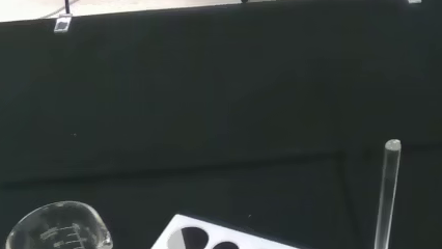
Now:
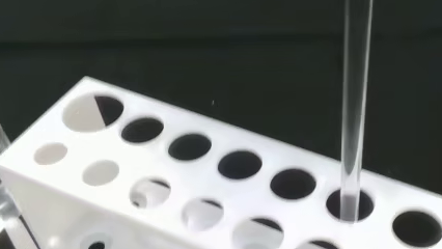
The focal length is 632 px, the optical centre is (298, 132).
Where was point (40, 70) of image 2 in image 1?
[113, 196]
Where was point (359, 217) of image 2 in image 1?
out of view
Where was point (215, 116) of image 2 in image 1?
[254, 226]
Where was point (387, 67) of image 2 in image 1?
[378, 178]
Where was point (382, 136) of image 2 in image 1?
hidden
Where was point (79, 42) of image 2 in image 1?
[138, 171]
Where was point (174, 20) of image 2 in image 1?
[210, 147]
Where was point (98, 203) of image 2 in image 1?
out of view
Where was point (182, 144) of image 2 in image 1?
out of view
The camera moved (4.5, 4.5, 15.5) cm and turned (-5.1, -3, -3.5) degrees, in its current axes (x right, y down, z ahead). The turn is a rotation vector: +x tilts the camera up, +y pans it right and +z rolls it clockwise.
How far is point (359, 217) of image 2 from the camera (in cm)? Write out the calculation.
Match in image 1: out of view, so can't triangulate
Depth by eye ≈ 28.2 cm
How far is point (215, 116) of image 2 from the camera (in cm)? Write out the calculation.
Match in image 1: (254, 226)
Lens distortion: small
Corrected for the turn = (254, 226) rotated by (5.1, 3, 3.5) degrees = (284, 167)
Parallax in x = 284 − 215 = 69 px
Pixels from centre = 284 − 298 = -14 px
Depth = (focal length × move right − pixels from centre × move ahead) ÷ parallax = (632 × 4.5 − (-14) × 15.5) ÷ 69 = (2844 − (-217)) ÷ 69 = 3061 ÷ 69 = 44.4 cm
